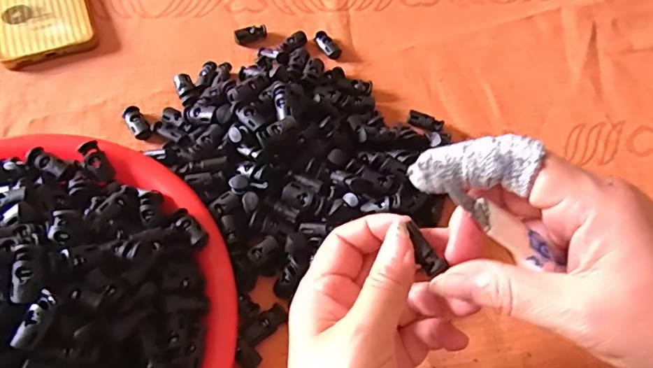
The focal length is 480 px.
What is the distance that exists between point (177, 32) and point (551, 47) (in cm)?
32.4

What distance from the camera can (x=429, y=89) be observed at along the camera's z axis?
0.394m

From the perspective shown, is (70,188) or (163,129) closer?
(70,188)

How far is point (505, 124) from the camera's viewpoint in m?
0.375

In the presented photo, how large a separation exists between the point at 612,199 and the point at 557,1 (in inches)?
13.43

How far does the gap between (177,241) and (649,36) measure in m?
0.444

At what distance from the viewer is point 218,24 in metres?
0.422

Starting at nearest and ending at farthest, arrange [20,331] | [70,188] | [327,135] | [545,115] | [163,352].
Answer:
[20,331]
[163,352]
[70,188]
[327,135]
[545,115]

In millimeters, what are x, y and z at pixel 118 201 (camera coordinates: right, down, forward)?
(-123, 10, 287)

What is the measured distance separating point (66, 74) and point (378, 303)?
0.323 m

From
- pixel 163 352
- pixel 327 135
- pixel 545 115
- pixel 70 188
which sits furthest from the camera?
pixel 545 115

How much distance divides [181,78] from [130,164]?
3.57 inches

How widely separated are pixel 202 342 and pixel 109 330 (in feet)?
0.163

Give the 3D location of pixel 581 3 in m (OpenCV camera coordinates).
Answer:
(0.236, -0.167, 0.449)

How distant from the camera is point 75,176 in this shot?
30.9 cm

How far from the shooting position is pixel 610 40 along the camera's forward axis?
1.404ft

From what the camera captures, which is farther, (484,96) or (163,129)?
(484,96)

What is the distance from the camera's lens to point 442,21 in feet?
1.434

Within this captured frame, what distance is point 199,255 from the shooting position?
288 mm

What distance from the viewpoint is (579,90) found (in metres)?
0.397

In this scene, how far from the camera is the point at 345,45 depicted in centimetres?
41.3

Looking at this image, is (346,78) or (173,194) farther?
(346,78)

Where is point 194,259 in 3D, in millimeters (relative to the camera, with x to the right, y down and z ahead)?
(-78, 44, 285)
